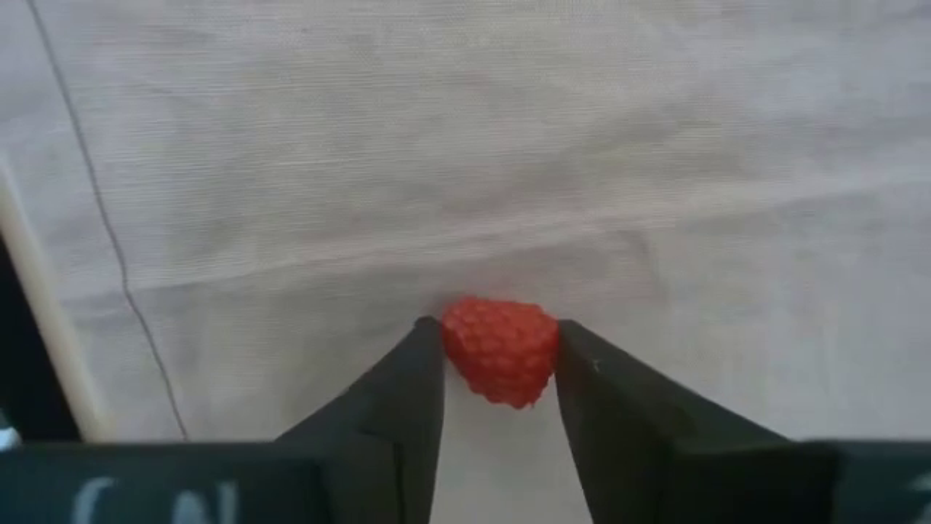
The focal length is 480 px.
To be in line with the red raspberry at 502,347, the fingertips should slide 0.1 inches left.
